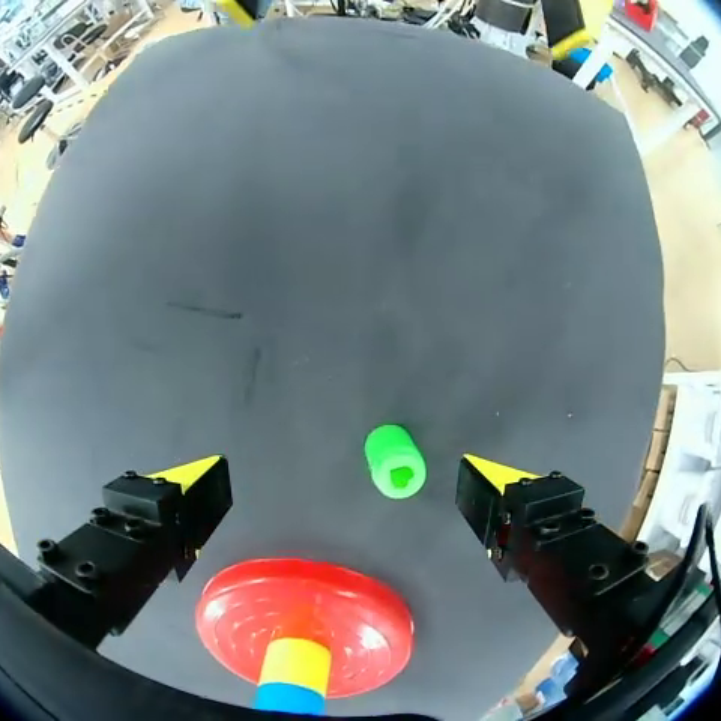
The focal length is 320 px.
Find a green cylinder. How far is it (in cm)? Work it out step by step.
Pixel: (397, 464)
Opposite edges: (370, 469), (419, 453)
Span in the image = √((419 - 370)² + (469 - 453)²) = 52 px
Physical span ≈ 2.3 cm
Depth = focal length × physical span / span in the image = 320 × 2.3 / 52 = 14.2 cm
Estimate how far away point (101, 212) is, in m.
0.20
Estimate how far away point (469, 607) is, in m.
0.17
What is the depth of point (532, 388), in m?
0.18
